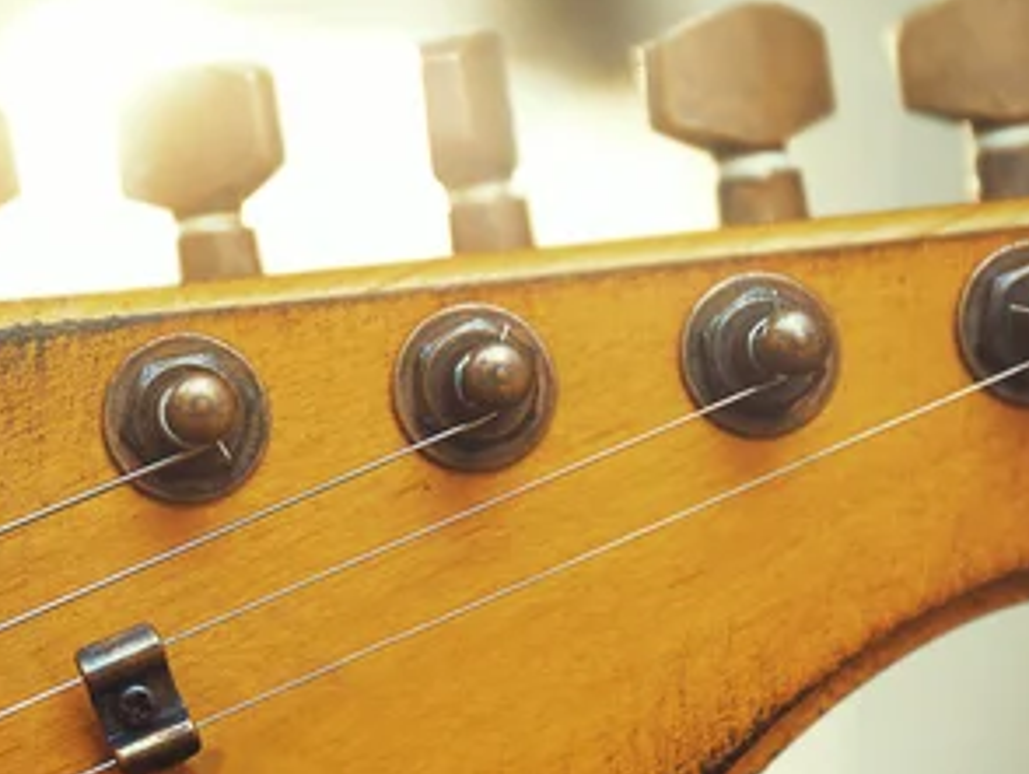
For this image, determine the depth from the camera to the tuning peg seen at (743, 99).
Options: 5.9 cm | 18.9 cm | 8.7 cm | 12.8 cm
18.9 cm
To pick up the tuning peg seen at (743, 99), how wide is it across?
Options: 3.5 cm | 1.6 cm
1.6 cm
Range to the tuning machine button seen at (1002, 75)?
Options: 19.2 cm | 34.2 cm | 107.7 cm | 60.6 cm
19.2 cm
